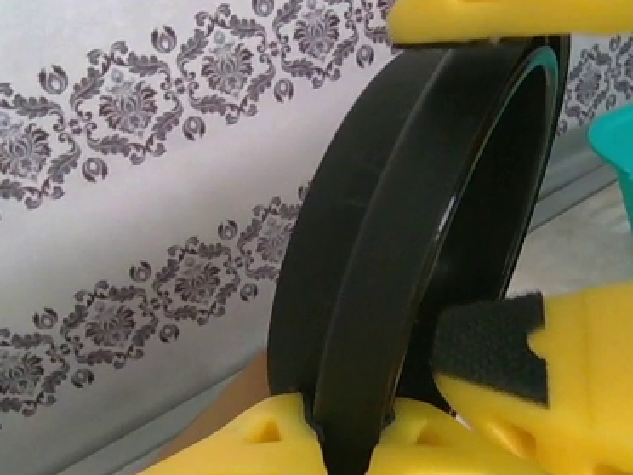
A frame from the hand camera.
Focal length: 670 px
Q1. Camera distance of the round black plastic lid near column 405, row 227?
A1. 7.3 cm

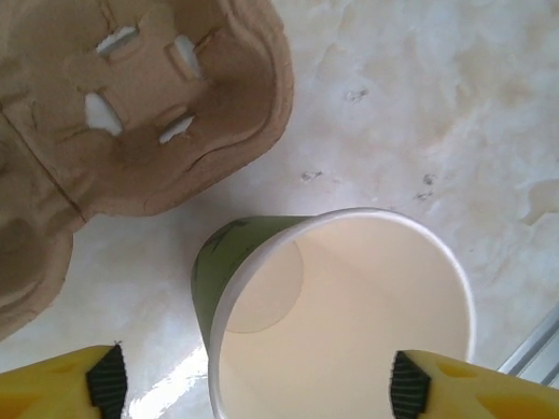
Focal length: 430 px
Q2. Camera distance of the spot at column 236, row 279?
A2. 11.5 cm

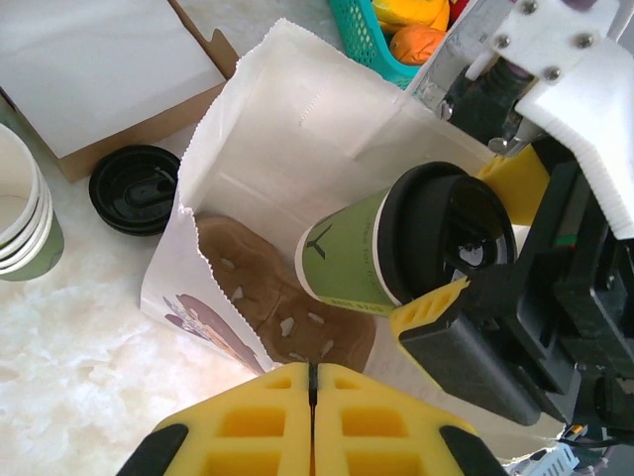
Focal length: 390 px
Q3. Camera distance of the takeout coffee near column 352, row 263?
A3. 20.8 cm

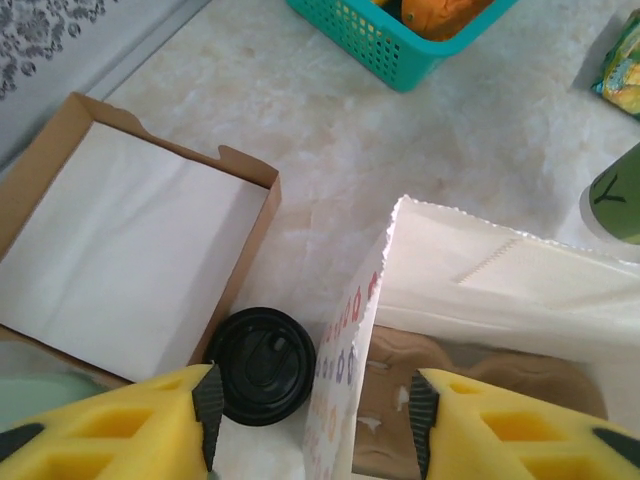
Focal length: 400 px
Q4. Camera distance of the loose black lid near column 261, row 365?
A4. 32.0 cm

